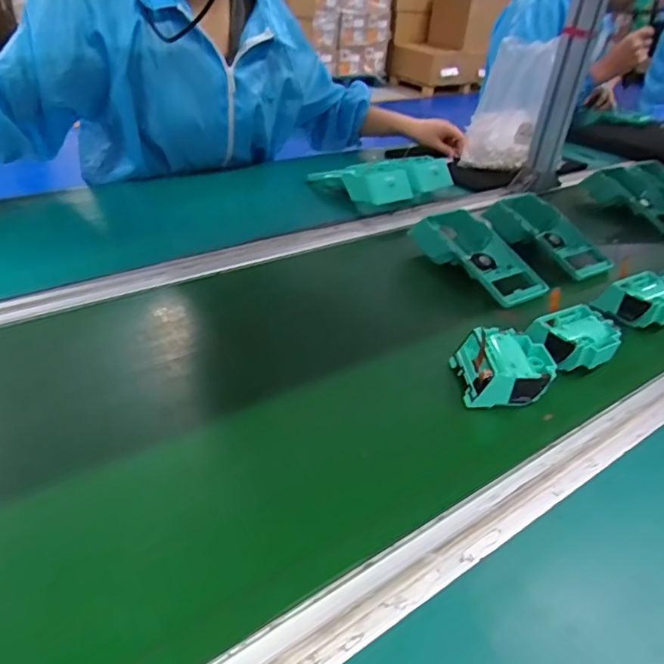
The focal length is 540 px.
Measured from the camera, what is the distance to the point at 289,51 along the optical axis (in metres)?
0.97

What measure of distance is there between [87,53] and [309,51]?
0.42 m

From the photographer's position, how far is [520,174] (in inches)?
39.90

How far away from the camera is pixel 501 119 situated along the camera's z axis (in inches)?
41.37

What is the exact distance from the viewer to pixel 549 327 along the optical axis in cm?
54.7

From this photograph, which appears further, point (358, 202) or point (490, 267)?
point (358, 202)

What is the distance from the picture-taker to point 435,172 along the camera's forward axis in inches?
34.60

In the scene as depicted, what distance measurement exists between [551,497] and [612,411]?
0.464ft

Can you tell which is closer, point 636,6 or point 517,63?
point 517,63

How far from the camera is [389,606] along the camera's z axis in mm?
331

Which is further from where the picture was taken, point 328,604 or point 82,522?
point 82,522

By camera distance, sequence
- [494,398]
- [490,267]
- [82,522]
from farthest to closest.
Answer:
[82,522] → [490,267] → [494,398]

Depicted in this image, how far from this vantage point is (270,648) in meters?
0.31

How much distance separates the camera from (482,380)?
48.9cm

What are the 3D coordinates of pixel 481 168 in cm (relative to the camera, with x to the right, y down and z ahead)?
(28.5, -31.3, 103.7)

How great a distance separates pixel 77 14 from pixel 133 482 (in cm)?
66.4

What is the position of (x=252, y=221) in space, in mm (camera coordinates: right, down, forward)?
(-136, -187, 925)

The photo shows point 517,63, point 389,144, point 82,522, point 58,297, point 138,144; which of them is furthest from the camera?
point 389,144

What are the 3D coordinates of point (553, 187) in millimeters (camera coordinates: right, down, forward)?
(421, -274, 1035)

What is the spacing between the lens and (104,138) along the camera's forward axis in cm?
91.3

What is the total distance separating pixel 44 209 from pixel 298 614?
77.3 centimetres

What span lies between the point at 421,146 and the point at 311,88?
0.814 feet

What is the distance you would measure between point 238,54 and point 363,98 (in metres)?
0.28
